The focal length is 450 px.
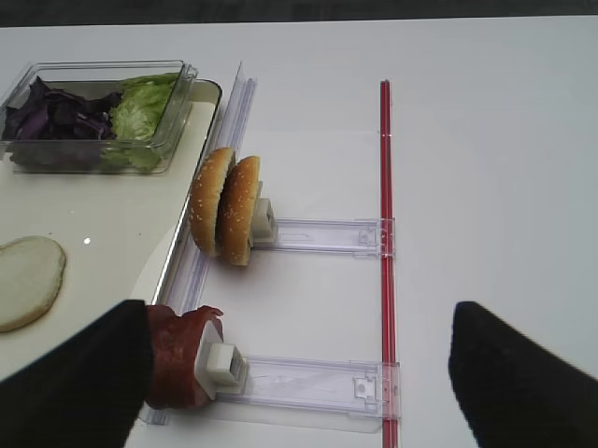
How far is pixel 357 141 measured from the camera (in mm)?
489

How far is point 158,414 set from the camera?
0.328 m

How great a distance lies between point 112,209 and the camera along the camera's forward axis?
456 millimetres

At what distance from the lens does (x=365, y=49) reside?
0.591m

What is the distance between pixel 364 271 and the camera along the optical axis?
1.279ft

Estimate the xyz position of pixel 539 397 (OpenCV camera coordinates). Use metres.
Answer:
(0.041, 0.032, 0.079)

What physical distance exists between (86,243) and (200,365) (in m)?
0.207

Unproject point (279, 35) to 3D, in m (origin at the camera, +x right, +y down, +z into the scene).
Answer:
(-0.030, -0.239, 0.628)

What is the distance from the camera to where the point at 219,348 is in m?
0.311

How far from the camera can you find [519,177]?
440 millimetres

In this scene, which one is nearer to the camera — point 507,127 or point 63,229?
point 63,229

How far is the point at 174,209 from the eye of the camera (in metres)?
0.449

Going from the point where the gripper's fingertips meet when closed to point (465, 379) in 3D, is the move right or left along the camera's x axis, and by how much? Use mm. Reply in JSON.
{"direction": "right", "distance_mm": 39}

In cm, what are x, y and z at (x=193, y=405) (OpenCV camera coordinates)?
(-7.0, 12.7, 29.8)

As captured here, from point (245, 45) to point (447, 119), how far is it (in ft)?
0.962

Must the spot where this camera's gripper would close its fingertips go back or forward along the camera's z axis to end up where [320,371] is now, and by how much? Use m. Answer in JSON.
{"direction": "forward", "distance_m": 0.221}

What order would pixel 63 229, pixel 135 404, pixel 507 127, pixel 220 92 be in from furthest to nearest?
pixel 220 92
pixel 507 127
pixel 63 229
pixel 135 404

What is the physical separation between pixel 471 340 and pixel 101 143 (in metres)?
0.426

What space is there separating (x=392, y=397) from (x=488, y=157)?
0.853 feet

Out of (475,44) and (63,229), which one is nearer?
(63,229)

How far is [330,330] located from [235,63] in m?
0.386

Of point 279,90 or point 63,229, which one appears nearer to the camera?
point 63,229

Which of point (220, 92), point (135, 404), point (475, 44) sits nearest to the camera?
point (135, 404)

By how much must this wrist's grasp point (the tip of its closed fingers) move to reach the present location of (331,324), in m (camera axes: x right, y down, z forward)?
(0.024, 0.058, 0.243)

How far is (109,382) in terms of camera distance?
0.316 ft

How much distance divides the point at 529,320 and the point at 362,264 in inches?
5.28

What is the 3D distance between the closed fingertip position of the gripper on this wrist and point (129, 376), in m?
0.042
